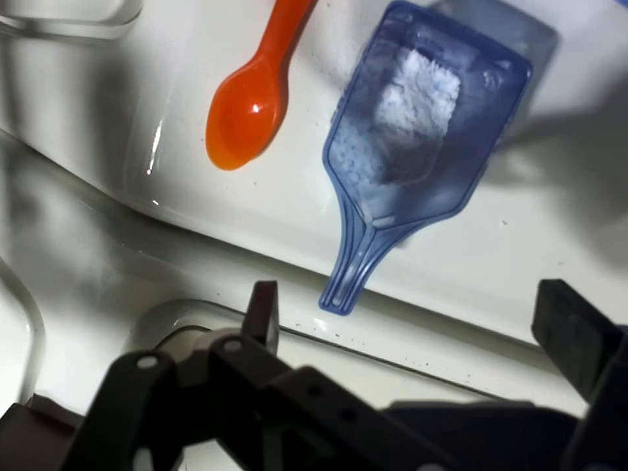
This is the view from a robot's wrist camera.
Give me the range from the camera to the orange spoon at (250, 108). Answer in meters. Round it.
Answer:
It's roughly 0.24 m from the lens.
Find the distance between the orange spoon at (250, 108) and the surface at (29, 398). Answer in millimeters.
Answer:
Roughly 252 mm.
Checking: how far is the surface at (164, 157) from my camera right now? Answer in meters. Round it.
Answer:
It's roughly 0.26 m from the lens.
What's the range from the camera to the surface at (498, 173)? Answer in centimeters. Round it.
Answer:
The depth is 27 cm.
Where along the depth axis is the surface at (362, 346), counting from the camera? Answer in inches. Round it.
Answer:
12 in.
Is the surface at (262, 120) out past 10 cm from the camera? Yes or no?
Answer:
yes
